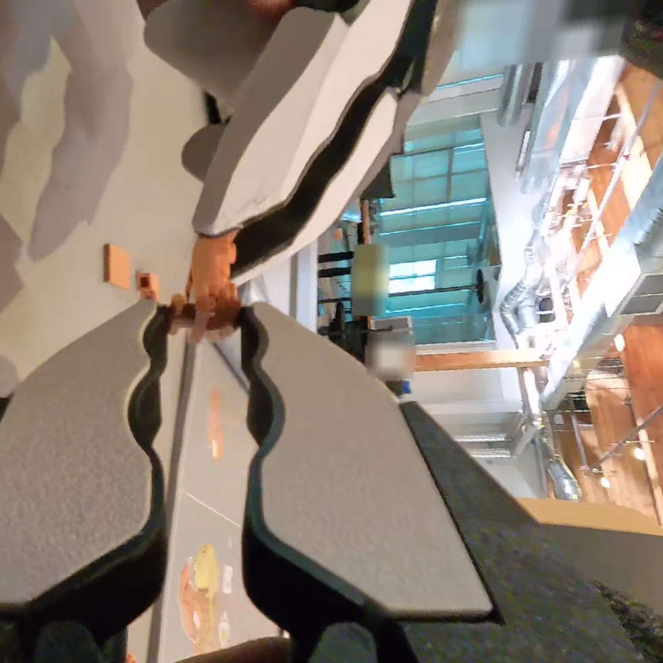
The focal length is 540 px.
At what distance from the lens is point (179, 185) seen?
0.30 m

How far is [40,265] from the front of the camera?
164mm

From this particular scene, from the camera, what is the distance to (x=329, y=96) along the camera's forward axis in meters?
0.14

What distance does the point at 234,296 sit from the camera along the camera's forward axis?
0.13m

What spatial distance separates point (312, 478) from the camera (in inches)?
3.18

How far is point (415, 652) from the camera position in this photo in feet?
0.20

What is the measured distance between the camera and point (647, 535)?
0.66 m

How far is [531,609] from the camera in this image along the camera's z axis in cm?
7.0

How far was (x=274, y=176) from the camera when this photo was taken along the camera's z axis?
0.436 ft
